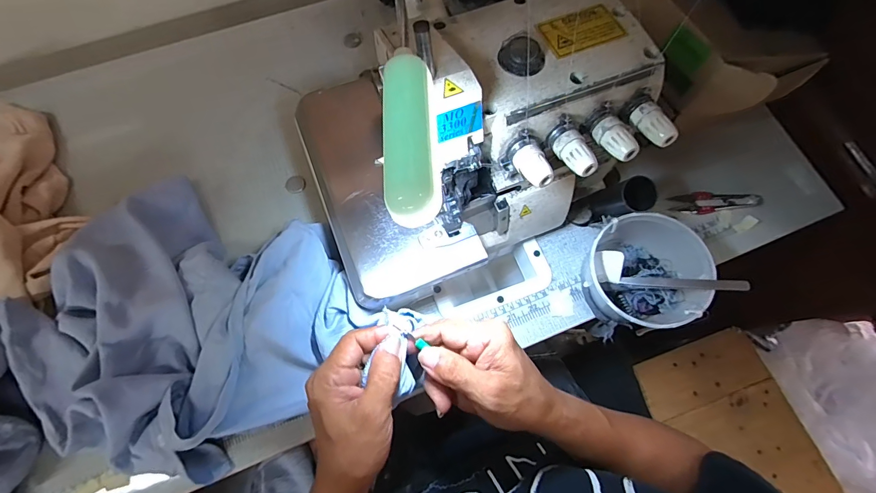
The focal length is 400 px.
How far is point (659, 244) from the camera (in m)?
0.375
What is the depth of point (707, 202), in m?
0.467
